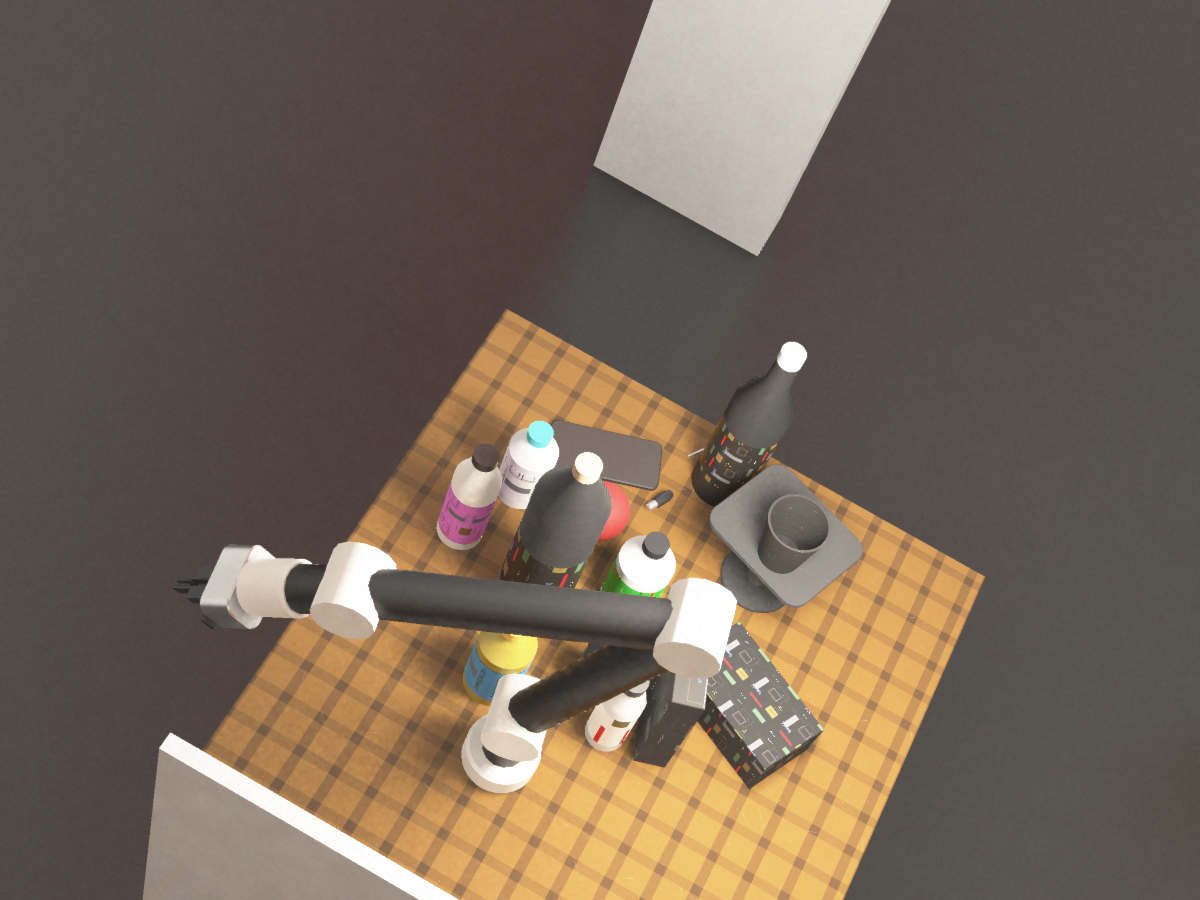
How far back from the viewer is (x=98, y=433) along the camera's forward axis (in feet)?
10.904

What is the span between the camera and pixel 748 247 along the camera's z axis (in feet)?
12.611

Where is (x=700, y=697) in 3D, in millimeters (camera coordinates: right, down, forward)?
(109, 268, 2123)

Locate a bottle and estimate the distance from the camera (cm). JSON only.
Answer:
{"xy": [642, 566], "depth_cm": 224.8}

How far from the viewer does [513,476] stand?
2.336 meters

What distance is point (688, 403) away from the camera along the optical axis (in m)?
3.638

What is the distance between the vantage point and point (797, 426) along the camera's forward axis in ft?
12.036

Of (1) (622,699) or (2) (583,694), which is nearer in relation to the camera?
(2) (583,694)

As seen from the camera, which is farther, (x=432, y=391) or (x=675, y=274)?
(x=675, y=274)

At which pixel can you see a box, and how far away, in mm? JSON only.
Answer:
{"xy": [668, 716], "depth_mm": 2144}

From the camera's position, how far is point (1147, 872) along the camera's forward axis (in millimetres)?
3361

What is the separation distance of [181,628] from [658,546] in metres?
1.217

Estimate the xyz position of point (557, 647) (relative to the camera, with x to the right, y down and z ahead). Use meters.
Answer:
(-0.050, 0.233, 2.307)

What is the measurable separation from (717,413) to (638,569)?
4.648 feet

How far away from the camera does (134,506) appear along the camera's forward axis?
3270 millimetres

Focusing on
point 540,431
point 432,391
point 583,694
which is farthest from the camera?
point 432,391

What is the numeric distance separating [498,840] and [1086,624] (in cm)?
174.6

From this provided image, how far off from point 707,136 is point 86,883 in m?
1.736

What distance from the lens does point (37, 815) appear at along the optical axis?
297.1 cm
